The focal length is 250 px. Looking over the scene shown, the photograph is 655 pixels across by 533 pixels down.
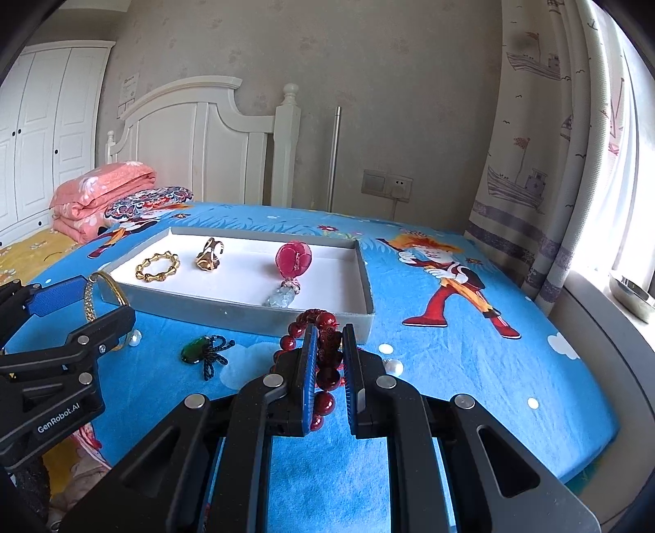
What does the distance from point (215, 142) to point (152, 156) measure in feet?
1.633

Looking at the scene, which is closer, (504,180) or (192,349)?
(192,349)

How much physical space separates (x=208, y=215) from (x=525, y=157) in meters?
0.748

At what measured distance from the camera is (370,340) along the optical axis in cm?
21.6

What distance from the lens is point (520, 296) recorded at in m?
0.317

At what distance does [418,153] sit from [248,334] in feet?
2.706

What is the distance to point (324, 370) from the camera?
4.47 inches

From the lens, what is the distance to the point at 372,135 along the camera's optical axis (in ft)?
2.601

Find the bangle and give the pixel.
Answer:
(88,299)

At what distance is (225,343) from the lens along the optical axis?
189 millimetres

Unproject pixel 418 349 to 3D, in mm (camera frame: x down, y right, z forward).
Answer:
(69, 79, 208)

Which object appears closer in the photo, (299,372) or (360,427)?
(360,427)

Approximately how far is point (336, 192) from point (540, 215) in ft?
2.279

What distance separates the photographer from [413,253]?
419mm

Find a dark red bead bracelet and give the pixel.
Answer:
(327, 381)

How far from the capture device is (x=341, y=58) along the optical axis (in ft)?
2.271

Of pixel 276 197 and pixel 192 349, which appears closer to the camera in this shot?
pixel 192 349

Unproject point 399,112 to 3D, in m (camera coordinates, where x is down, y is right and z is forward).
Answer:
(-0.551, 0.244, 0.732)

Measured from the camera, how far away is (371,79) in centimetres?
70.4
